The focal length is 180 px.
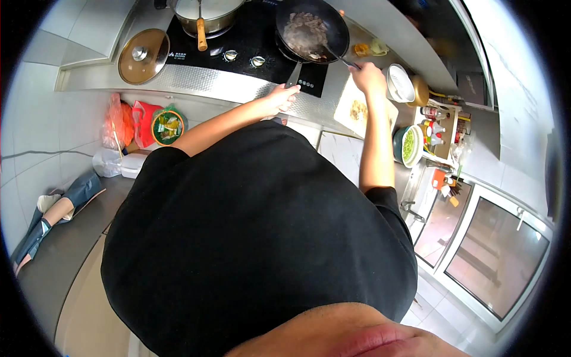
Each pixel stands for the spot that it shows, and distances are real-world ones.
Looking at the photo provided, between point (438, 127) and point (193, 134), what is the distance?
141.1 centimetres

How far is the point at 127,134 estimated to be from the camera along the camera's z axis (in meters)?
0.91

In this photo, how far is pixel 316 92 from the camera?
723 mm

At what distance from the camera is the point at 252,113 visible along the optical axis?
0.44 m

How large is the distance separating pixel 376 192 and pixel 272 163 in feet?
0.79

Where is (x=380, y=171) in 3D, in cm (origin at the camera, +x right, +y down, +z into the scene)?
(23.8, -0.8, 38.3)

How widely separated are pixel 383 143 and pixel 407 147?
803mm

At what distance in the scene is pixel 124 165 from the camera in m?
0.95

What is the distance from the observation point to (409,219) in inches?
44.02

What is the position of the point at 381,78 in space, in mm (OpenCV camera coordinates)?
(262, -247, 367)

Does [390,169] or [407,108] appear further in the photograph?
[407,108]

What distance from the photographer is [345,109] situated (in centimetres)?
78.1

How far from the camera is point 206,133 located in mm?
362

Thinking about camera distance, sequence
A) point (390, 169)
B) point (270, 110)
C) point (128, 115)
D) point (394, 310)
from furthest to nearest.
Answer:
point (128, 115) > point (270, 110) > point (390, 169) > point (394, 310)

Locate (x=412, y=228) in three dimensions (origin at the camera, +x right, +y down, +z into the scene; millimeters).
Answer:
(1055, 424, 1115)

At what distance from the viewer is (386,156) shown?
1.236 feet

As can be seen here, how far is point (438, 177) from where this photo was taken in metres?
0.97

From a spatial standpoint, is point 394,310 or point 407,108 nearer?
point 394,310

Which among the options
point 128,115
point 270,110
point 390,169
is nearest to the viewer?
point 390,169

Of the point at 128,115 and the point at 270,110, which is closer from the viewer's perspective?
the point at 270,110

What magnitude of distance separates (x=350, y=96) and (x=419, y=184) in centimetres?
92.9

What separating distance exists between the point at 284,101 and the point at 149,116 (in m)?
0.97

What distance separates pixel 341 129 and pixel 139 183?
813 mm
